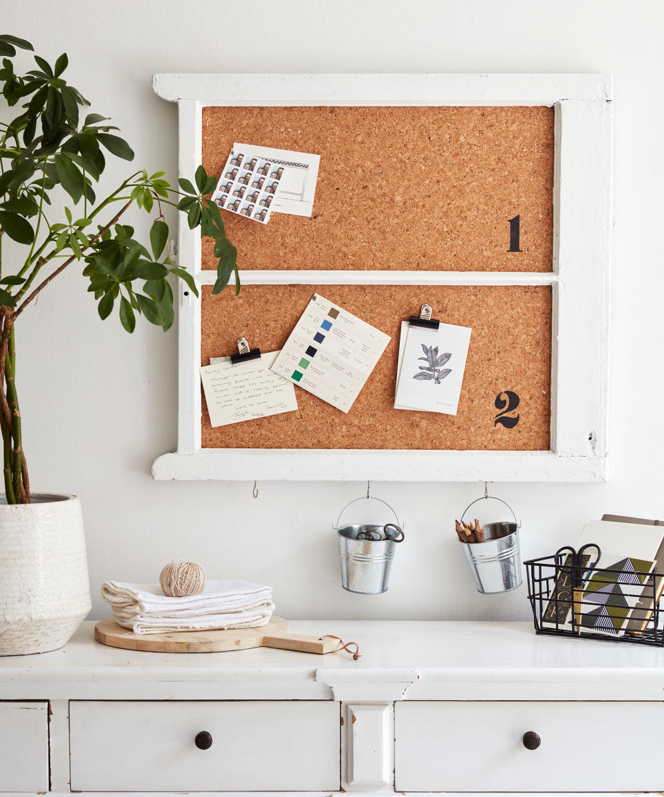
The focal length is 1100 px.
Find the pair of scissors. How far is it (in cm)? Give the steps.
Pixel: (578, 573)
Edges: (576, 632), (582, 545)
Apparent span = sqrt((582 - 576)^2 + (632 - 545)^2) = 87 px
True span: about 13.0 cm
Depth = focal length * true span / apparent span = 1100 * 13.0 / 87 = 164.4 cm
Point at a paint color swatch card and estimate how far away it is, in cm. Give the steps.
Pixel: (330, 353)
Edges: (304, 310), (356, 397)
Apparent span = sqrt((356 - 304)^2 + (397 - 310)^2) = 101 px
True span: about 16.0 cm
Depth = focal length * true span / apparent span = 1100 * 16.0 / 101 = 174.3 cm
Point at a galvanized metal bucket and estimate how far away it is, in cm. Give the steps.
Pixel: (367, 552)
Edges: (362, 593), (372, 496)
Apparent span = sqrt((372 - 362)^2 + (593 - 496)^2) = 98 px
True span: about 15.2 cm
Depth = focal length * true span / apparent span = 1100 * 15.2 / 98 = 170.6 cm
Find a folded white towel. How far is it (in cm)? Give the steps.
Pixel: (189, 607)
Edges: (111, 606), (273, 607)
Apparent span = sqrt((273 - 111)^2 + (607 - 606)^2) = 162 px
True span: about 23.4 cm
Depth = focal length * true span / apparent span = 1100 * 23.4 / 162 = 158.9 cm
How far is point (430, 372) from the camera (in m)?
1.741
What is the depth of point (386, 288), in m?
1.741
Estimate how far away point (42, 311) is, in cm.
175.5
